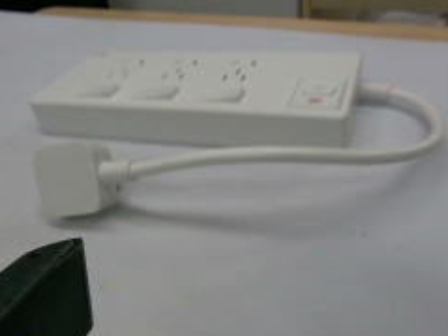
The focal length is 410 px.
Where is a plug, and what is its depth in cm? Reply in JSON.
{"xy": [75, 192], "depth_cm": 19.7}
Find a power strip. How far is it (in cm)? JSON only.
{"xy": [207, 98], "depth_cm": 24.0}
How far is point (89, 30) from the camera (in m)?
0.459
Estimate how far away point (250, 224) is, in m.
0.193
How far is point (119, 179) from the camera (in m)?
0.193
